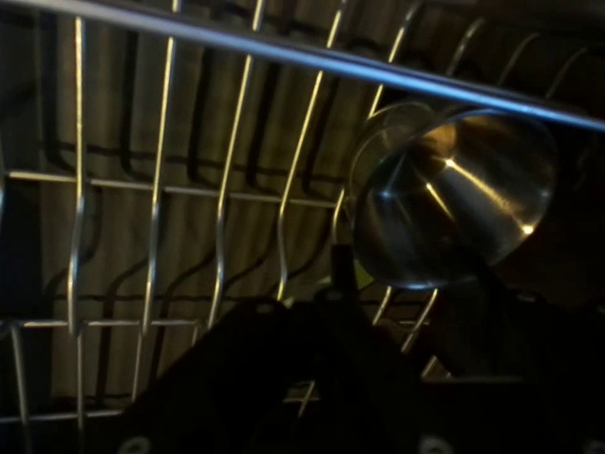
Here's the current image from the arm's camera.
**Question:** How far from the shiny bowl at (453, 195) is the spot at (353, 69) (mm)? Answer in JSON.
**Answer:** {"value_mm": 114}

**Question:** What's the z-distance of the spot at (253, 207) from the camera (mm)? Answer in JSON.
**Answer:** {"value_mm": 250}

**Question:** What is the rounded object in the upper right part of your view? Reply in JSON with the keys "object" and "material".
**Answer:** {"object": "bowl-like vessel", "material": "shiny metal"}

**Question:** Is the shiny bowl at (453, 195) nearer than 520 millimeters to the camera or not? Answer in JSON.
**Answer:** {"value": true}

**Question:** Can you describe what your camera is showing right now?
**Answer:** I'm looking at a wire rack with thin, wavy metal bars in dim light. A shiny, rounded metal vessel rests on its side in the rack, with what looks like a clear rim beside it. My dark gripper fills much of the lower part of the view.

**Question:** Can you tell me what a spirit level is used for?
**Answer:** A spirit level is used to check whether a surface is perfectly horizontal or vertical.

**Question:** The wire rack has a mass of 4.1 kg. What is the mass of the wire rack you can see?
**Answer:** The wire rack has a mass of 4.1 kg.

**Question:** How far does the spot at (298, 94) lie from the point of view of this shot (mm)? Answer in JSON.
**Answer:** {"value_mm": 222}

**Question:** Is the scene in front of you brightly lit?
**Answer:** No, it's quite dark.

